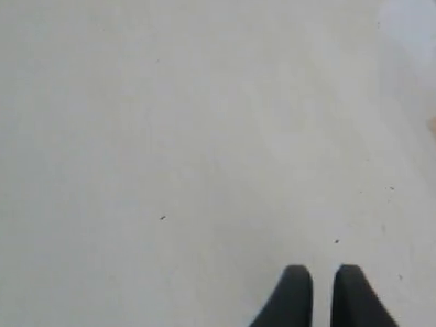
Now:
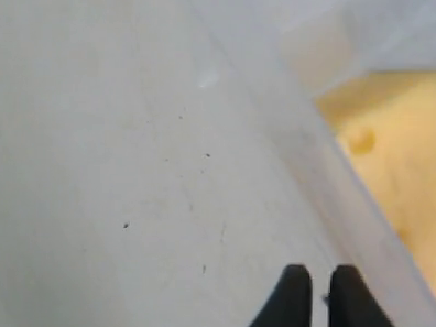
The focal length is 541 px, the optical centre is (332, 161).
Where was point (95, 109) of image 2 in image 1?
[307, 155]
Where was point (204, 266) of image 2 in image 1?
[400, 276]
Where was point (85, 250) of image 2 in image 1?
[309, 259]
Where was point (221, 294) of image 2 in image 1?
[416, 299]
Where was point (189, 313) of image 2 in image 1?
[393, 313]
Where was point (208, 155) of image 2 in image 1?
[393, 188]
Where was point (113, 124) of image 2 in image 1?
[321, 166]
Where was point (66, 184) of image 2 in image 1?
[292, 210]
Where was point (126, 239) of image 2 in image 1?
[338, 252]
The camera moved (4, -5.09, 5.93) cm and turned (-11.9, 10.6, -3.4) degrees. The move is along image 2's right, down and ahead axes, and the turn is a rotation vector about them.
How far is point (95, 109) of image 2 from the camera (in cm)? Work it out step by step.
In image 1: (307, 155)
Lens distortion: small
Corrected for the turn = (307, 155) rotated by (11.9, -10.6, 3.4) degrees = (206, 34)
Disparity in x = 206 - 95 = 111 px
Pixels from centre = 206 - 332 = -126 px
Depth = (focal length * move right - pixels from centre * move ahead) / disparity = (541 * 4 - (-126) * 5.93) / 111 = (2164 - (-747.18)) / 111 = 2911.18 / 111 = 26.2 cm
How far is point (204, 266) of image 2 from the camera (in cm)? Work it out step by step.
In image 1: (400, 276)
Lens distortion: small
Corrected for the turn = (400, 276) rotated by (11.9, -10.6, 3.4) degrees = (295, 162)
Disparity in y = 162 - 266 = -104 px
Pixels from centre = 162 - 161 = 1 px
Depth = (focal length * move down - pixels from centre * move ahead) / disparity = (541 * (-5.09) - 1 * 5.93) / (-104) = (-2753.69 - 5.93) / (-104) = -2759.62 / (-104) = 26.5 cm
